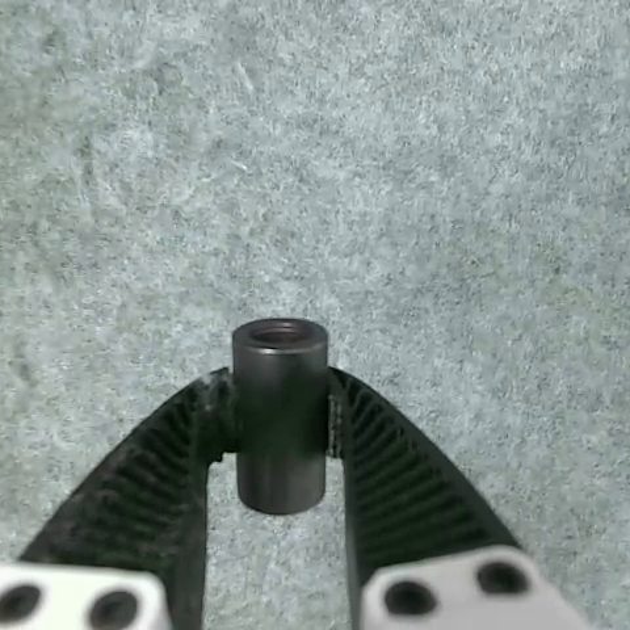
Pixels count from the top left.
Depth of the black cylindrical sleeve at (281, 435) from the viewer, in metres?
0.125
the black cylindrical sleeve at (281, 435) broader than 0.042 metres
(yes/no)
No
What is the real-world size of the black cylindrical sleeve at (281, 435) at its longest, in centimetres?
4.3
